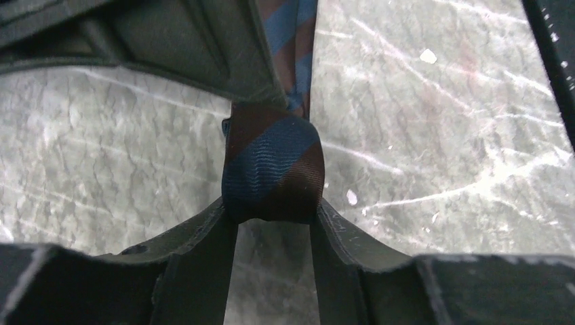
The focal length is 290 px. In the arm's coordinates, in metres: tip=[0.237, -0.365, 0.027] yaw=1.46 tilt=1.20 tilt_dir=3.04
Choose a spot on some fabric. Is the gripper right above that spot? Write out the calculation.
Fabric: at (274, 170)
Where the gripper would land: (274, 198)
Error right in the picture ≈ 0.002 m
Error up in the picture ≈ 0.004 m
Picture right, in the arm's axes = (cos(yaw), sin(yaw)) = (cos(1.46), sin(1.46)) = (0.111, 0.994)
Picture up, in the arm's axes = (-sin(yaw), cos(yaw)) = (-0.994, 0.111)
Move = error right × picture right + error up × picture up = 0.002 × (0.111, 0.994) + 0.004 × (-0.994, 0.111) = (-0.004, 0.002) m
Goal = tip + move = (0.237, -0.365) + (-0.004, 0.002) = (0.233, -0.363) m
Distance to move = √((-0.004)² + 0.002²) = 0.004 m
Lined up (within 0.02 m)? 0.004 < 0.02, so yes
